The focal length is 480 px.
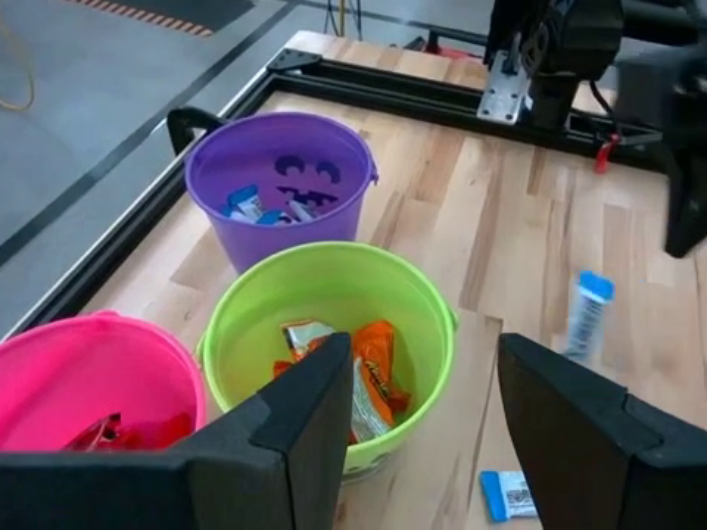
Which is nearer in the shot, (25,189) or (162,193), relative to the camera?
(162,193)

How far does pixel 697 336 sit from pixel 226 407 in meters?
0.412

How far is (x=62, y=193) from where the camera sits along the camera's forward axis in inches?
71.46

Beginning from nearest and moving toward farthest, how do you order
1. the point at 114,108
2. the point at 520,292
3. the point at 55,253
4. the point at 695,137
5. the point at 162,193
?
1. the point at 695,137
2. the point at 520,292
3. the point at 162,193
4. the point at 55,253
5. the point at 114,108

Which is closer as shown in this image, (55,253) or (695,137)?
(695,137)

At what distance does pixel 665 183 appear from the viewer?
0.551 m

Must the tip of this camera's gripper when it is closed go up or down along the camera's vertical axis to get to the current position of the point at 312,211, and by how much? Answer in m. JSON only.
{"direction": "up", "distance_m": 0.073}

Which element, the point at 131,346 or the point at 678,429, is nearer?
the point at 678,429

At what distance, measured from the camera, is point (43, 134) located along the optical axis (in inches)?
80.84

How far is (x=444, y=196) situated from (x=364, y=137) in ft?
0.462

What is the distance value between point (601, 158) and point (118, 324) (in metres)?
0.545

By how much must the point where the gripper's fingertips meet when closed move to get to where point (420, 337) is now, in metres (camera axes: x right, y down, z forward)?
(0.030, 0.031, 0.225)

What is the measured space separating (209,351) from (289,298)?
8.4 centimetres

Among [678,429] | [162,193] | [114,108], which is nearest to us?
[678,429]

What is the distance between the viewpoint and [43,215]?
1.740 m

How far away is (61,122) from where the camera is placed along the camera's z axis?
6.921 ft

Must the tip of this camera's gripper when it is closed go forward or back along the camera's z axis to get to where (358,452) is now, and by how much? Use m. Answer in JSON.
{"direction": "forward", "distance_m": 0.134}

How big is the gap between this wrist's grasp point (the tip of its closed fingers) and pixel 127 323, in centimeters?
23.6

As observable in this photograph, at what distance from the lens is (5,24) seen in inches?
105.47

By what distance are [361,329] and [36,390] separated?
21.3 centimetres

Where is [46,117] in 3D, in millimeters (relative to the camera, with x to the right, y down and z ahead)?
(-1323, -639, 2141)

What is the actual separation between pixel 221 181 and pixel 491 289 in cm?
26.7

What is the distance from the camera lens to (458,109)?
2.031 feet

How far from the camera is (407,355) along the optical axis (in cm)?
35.5

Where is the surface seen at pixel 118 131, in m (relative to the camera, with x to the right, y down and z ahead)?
(-0.985, -0.561, 2.072)

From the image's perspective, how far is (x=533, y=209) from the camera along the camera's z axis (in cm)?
52.1

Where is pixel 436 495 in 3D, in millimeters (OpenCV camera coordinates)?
(59, 163, 331)
